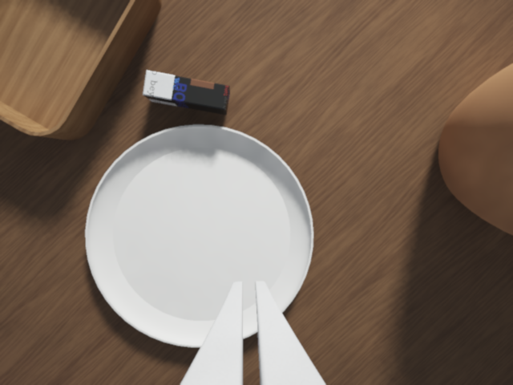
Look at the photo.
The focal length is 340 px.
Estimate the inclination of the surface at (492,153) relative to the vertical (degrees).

Approximately 3 deg.

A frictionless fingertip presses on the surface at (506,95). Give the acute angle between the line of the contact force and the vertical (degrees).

Approximately 87 deg.

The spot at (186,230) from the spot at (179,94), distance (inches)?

Approximately 4 in.

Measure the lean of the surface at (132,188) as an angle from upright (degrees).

Approximately 90 deg.

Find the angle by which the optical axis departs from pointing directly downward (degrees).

Approximately 6 deg.

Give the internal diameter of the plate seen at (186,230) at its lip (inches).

Approximately 7 in.

